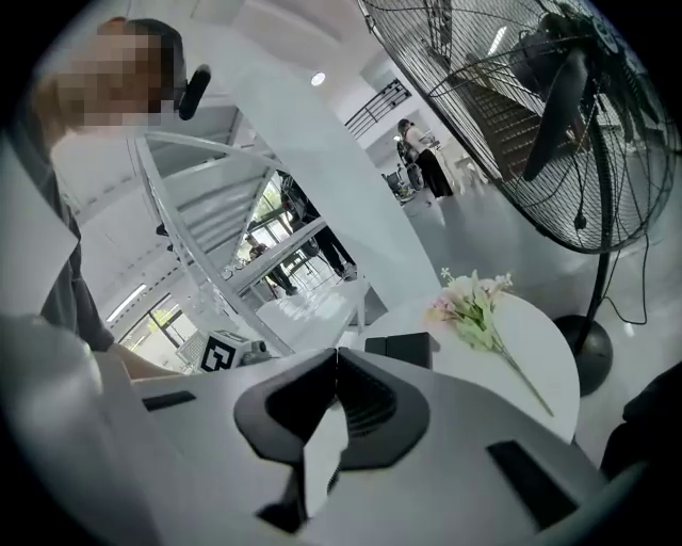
Q: What depth does the camera see the spot near (399, 348) at (cm)?
A: 23.7 centimeters
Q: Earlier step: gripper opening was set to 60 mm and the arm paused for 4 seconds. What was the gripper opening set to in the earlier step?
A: 60 mm
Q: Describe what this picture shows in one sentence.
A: A wide-angle view over a black gripper shows a white table with flowers, a big black fan on a stand, and several people in a bright white indoor space.
Q: Depth ordering question: the spot near (474, 310) in front of pixel (337, 336) relative to the camera?
A: Yes
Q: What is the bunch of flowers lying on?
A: The flowers are lying on a round white table.
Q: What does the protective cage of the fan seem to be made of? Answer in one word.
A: Metal
